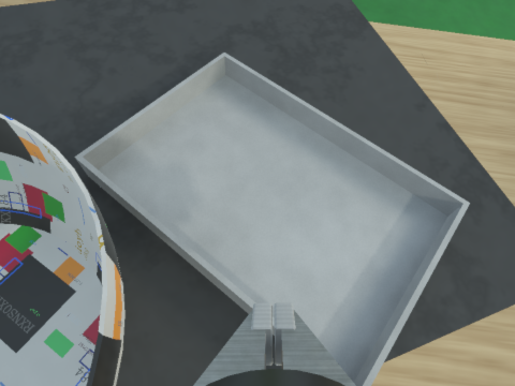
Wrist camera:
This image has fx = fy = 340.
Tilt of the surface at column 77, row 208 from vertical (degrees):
17°
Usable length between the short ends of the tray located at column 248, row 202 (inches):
8 inches
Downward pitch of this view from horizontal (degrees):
60°
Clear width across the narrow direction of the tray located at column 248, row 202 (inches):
5 inches
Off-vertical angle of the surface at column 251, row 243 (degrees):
90°
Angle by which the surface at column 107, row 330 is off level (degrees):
89°
